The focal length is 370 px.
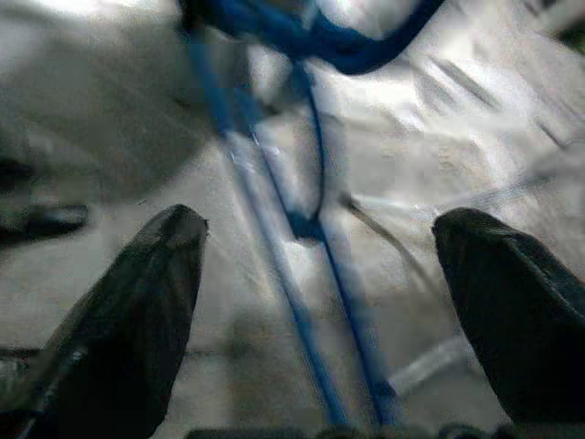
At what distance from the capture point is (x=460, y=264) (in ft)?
0.292

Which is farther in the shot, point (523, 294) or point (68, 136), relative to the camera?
point (68, 136)

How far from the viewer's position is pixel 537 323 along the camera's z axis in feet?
0.212

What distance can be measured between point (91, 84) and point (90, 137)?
13.2 centimetres

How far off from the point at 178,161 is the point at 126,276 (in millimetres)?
824

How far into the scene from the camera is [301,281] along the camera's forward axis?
33.59 inches

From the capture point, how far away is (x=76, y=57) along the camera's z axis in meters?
0.850

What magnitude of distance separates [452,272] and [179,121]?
0.872m

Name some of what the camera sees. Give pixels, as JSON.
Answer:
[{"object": "blurred hanger", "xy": [273, 266]}]

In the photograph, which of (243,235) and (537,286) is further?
(243,235)

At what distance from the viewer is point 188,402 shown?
710 mm

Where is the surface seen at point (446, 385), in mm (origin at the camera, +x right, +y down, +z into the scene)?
(380, 415, 898)

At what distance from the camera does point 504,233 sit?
0.079 meters

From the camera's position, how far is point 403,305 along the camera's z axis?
93.9 centimetres

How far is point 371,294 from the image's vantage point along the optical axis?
2.998ft

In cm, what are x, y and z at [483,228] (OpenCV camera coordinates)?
(4.4, 0.3, 8.4)

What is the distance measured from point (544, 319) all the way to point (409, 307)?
0.941 metres
